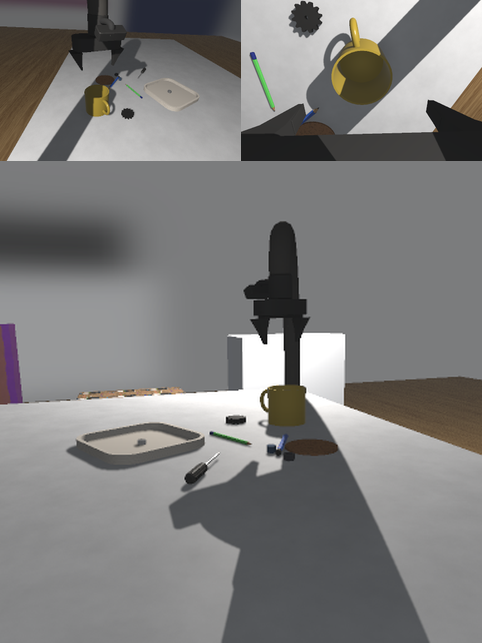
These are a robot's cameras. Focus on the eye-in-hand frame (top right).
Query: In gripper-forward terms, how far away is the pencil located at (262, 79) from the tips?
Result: About 175 mm
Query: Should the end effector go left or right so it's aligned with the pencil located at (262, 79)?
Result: Left
